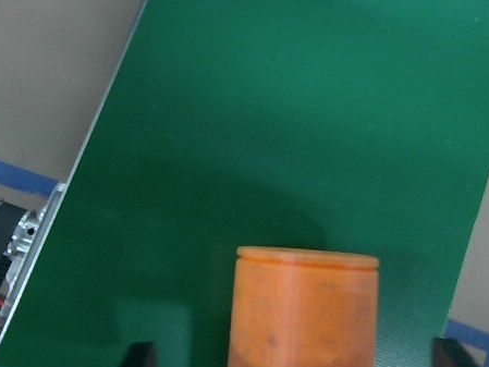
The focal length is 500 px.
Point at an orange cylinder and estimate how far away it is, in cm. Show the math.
Location: (305, 304)
Edge pixels: (230, 340), (372, 349)
Size in the image = √((372 − 230)² + (349 − 340)²) = 142 px
Physical size ≈ 4.5 cm
Depth = focal length × physical size / size in the image = 500 × 4.5 / 142 = 15.8 cm
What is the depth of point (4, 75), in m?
0.234
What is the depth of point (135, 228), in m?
0.172
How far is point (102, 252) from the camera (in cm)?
16.9
